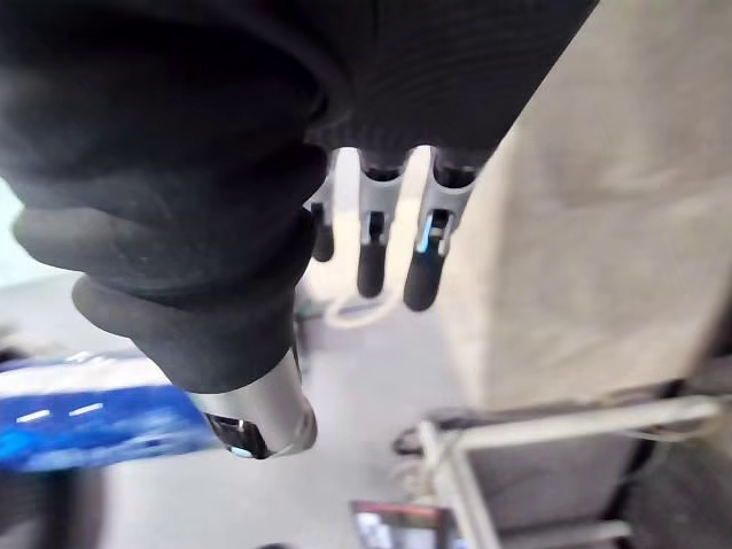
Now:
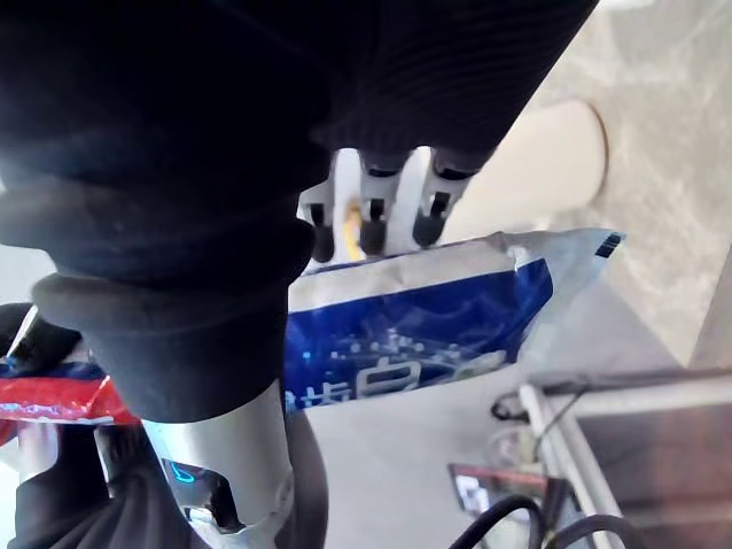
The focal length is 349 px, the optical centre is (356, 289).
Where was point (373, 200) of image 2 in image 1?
on the gripper
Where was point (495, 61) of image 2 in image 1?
on the gripper
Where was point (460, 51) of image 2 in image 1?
on the gripper
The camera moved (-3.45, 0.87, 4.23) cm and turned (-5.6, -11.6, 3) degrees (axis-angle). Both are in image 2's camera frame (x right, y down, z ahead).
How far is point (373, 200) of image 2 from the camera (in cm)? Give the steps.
In image 1: it moves with the camera, so can't triangulate
Depth by eye ≈ 14.5 cm
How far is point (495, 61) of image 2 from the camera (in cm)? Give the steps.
In image 1: it moves with the camera, so can't triangulate
Depth by eye ≈ 6.0 cm
